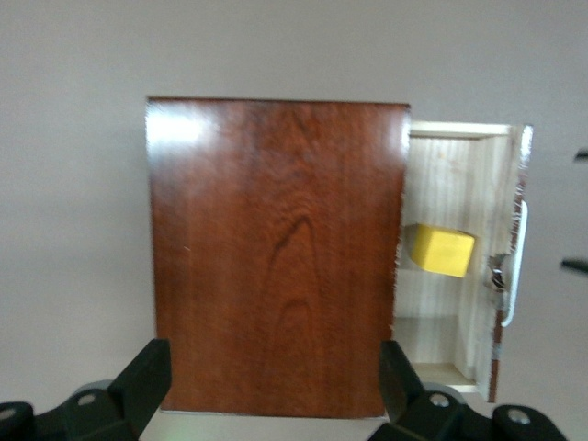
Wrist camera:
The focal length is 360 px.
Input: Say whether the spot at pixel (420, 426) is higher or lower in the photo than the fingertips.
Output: lower
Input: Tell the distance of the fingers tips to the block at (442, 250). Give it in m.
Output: 0.304 metres
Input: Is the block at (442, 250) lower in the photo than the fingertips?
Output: no
